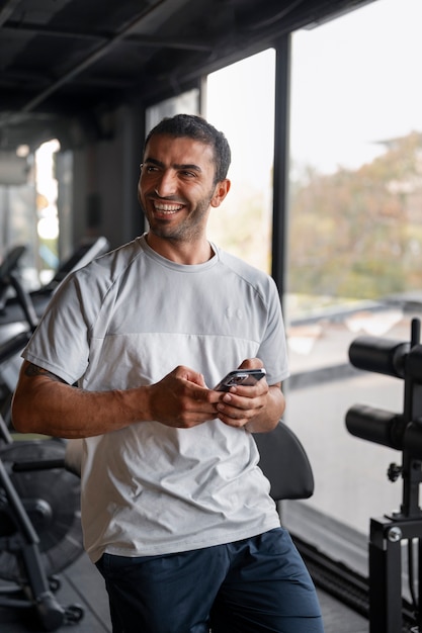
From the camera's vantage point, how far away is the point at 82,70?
17.6ft

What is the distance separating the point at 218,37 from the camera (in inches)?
168

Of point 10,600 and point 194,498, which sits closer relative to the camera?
point 194,498

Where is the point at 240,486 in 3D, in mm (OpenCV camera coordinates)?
(59, 344, 1678)

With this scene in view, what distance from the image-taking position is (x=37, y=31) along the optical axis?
422cm

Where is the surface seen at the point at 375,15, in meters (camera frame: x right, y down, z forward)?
(0.67, -1.22, 3.37)

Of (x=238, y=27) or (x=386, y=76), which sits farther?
(x=238, y=27)

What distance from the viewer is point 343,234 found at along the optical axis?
374cm

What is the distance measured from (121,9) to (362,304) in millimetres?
1988

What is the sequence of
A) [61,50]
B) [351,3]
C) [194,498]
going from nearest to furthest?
1. [194,498]
2. [351,3]
3. [61,50]

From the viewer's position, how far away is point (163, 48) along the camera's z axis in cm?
506

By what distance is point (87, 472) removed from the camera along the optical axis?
166 centimetres

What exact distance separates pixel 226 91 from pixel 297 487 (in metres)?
3.14

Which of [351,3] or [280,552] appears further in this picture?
[351,3]

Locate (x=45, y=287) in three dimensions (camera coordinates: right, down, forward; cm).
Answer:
(-85, -15, 427)

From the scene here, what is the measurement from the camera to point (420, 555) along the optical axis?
2154 mm

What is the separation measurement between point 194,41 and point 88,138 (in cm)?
266

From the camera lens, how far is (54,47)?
16.6ft

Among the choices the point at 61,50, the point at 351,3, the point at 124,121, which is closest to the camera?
the point at 351,3

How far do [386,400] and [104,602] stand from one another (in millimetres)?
1429

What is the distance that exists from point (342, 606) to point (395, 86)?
209 cm

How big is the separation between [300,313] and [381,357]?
6.14ft

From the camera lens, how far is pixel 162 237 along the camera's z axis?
5.53 ft
